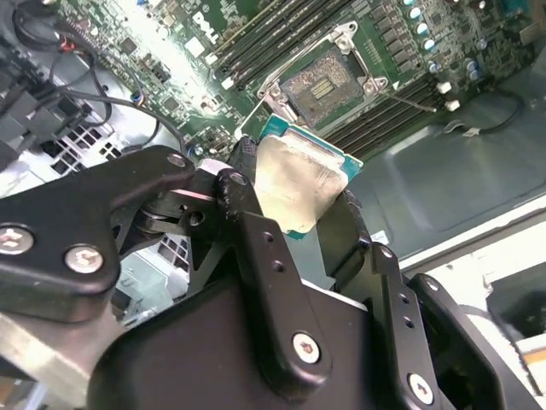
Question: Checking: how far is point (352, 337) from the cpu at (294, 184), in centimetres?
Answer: 7.9 cm

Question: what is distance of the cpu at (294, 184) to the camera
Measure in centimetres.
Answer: 14.7 cm

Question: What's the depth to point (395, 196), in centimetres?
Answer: 29.1 cm

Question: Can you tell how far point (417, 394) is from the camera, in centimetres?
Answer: 6.5 cm

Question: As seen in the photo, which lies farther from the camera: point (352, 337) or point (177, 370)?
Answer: point (352, 337)

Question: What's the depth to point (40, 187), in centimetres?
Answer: 7.0 cm

